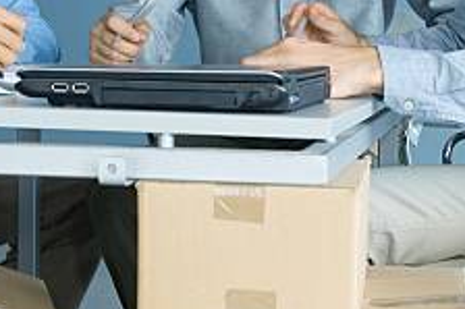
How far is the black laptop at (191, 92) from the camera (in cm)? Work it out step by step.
Edge pixels: (16, 90), (329, 90)
Real size ≈ 28.5 cm
Apparent size = 329 − 16 = 313 px
Focal length ≈ 1570 px
Depth = focal length × real size ÷ apparent size = 1570 × 28.5 ÷ 313 = 143.0 cm
